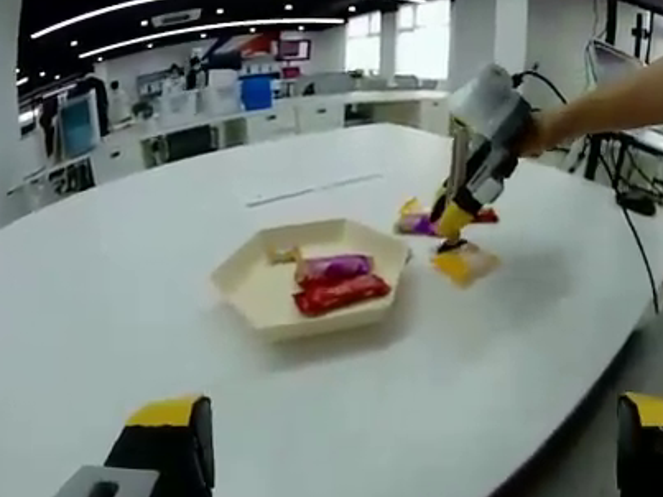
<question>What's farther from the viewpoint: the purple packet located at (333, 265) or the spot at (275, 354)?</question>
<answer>The purple packet located at (333, 265).</answer>
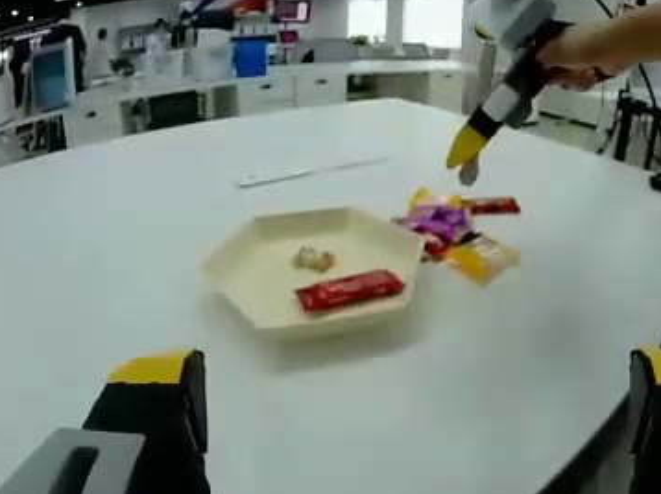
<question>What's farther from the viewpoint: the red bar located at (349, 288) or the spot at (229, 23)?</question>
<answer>The spot at (229, 23).</answer>
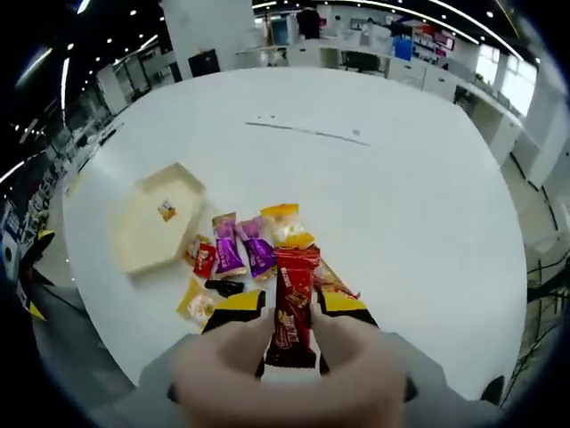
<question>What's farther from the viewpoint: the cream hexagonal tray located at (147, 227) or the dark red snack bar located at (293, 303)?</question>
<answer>The cream hexagonal tray.</answer>
